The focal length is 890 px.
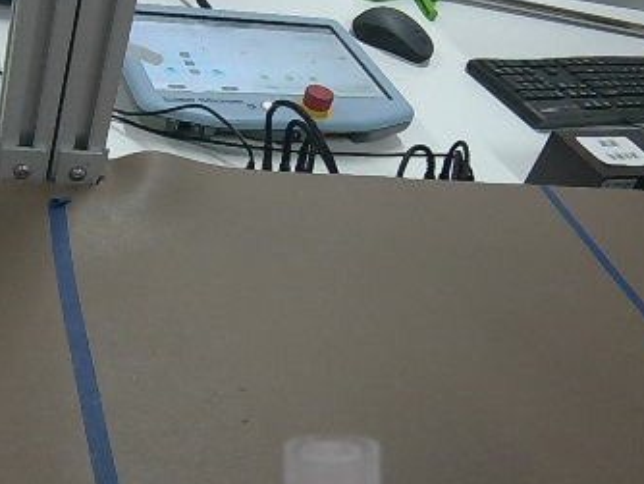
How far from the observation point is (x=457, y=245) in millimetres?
632

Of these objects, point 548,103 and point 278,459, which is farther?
point 548,103

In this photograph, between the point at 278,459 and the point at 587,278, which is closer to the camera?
the point at 278,459

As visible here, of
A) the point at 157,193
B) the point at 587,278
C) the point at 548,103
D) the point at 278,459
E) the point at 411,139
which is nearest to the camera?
the point at 278,459

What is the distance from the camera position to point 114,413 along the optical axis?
424mm

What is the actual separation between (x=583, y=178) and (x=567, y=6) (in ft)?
2.221

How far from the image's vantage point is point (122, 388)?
17.24 inches

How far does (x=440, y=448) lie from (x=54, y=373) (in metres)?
0.202

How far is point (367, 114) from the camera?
2.944ft

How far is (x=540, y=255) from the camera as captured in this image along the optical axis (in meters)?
0.657

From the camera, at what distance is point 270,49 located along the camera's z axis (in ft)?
3.128

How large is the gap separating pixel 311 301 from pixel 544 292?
18.0 cm

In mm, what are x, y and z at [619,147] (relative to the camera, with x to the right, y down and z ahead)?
(307, -98, 940)

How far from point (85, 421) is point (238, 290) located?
134mm

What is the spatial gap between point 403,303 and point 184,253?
0.459 ft

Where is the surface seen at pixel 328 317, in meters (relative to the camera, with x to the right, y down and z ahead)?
(0.004, 0.044, 0.529)

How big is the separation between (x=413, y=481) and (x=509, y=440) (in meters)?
0.073

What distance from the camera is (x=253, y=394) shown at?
1.519 feet

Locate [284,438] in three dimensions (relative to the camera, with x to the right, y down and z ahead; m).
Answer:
(-0.019, 0.097, 0.447)

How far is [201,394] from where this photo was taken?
1.481 ft

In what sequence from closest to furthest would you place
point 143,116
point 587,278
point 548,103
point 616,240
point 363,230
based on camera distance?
point 363,230, point 587,278, point 616,240, point 143,116, point 548,103

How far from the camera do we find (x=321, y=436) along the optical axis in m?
0.457

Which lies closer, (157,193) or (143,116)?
(157,193)
